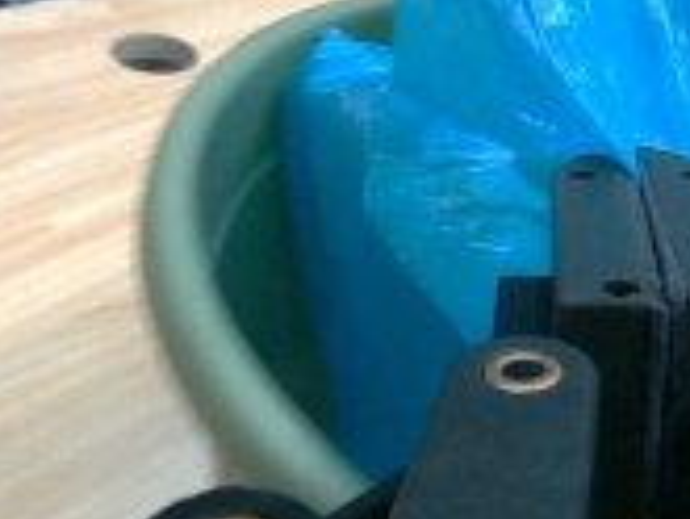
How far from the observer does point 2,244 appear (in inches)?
17.35

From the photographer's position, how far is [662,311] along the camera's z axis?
7.7cm

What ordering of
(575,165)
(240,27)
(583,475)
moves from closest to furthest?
(583,475) < (575,165) < (240,27)

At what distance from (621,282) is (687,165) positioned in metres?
0.037

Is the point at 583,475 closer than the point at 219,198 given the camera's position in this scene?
Yes

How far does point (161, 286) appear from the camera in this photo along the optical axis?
15.4cm

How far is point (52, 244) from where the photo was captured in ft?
1.459

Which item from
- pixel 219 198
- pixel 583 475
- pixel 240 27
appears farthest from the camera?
pixel 240 27

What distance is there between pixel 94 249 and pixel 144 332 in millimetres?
59

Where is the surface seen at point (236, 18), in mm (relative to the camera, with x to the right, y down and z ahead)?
(-71, -165, 638)

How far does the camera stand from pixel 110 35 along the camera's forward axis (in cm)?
59.5

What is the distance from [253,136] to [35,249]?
0.860 feet

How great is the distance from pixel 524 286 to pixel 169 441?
0.972ft

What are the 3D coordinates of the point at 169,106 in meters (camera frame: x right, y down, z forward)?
(-0.096, -0.088, 0.543)

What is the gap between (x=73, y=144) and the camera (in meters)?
0.505

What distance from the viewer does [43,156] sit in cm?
49.4

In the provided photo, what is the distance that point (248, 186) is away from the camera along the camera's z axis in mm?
207

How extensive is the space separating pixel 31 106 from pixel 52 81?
28 mm

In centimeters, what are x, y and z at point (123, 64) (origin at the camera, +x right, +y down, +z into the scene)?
(-12.8, -11.6, 56.9)

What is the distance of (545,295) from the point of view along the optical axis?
0.303 ft

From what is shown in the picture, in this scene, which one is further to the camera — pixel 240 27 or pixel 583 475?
pixel 240 27
